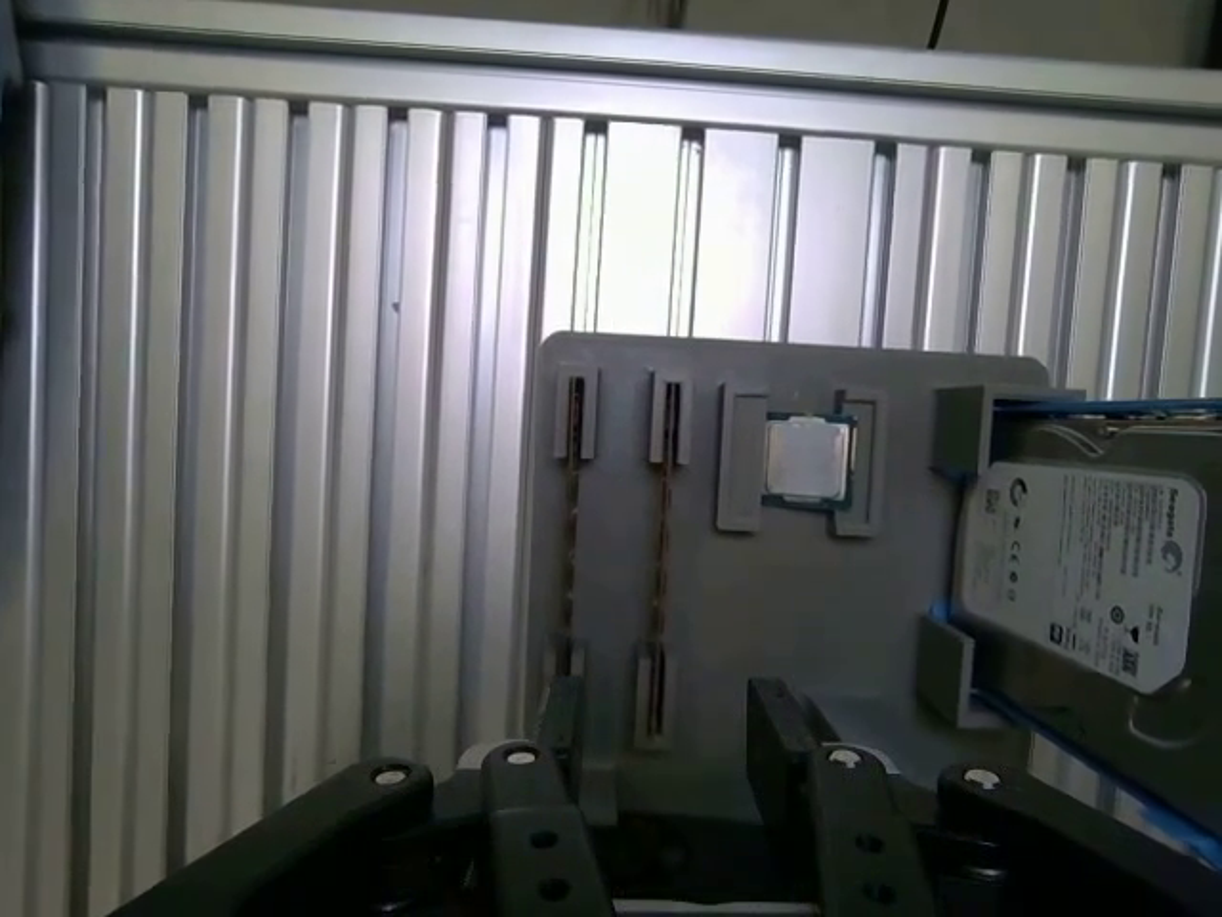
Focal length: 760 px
1. If a sheet slid horizontally across the camera's lens and covered the hard drive before the square silver processor, which side did it come in from, left or right?
Right
2. If a gripper meant to grasp the leftmost of the hard drive or the square silver processor in the image slipped onto the other one, which did it end up grasping?
The hard drive
